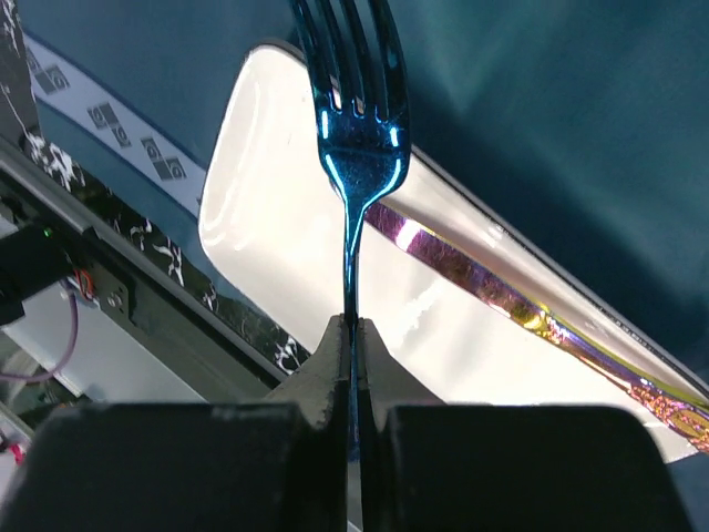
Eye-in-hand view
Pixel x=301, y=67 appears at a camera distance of 170 millimeters.
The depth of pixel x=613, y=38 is 139 millimeters.
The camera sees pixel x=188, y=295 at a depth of 384 millimeters.
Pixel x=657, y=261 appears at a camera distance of 169 millimeters.
